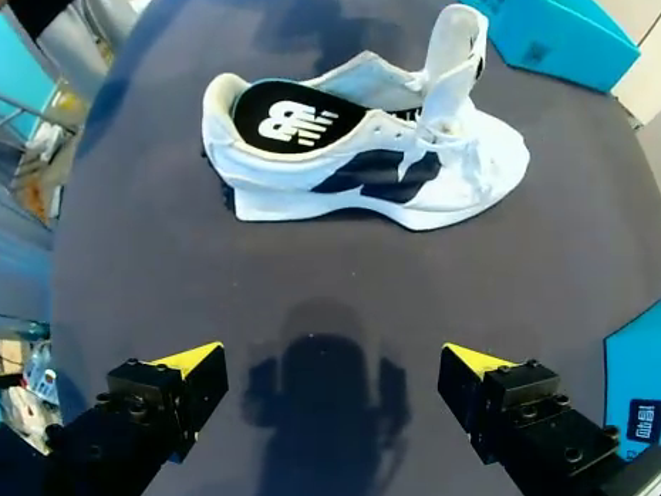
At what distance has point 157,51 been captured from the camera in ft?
1.11

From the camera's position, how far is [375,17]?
356 millimetres

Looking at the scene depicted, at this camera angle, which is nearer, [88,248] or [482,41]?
[482,41]

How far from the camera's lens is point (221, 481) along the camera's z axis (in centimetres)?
19.8

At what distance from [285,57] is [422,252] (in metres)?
0.29

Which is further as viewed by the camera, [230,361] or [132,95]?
[132,95]

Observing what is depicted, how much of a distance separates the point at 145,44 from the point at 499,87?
562 mm

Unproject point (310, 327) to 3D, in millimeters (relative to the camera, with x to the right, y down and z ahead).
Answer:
(-16, 65, 240)

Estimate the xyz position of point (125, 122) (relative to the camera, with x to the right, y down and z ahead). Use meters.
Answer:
(-0.267, -0.160, 0.298)

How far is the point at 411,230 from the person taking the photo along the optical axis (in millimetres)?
263

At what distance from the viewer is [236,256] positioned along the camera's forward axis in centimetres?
25.4

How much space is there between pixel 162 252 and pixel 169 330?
0.07 metres

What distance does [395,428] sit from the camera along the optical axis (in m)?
0.22

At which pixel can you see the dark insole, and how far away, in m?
(287, 117), 0.202 m

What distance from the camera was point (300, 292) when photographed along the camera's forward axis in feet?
0.81

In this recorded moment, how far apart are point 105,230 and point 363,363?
29.4 cm

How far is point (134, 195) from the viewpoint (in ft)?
0.89

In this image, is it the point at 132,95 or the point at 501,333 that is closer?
the point at 501,333
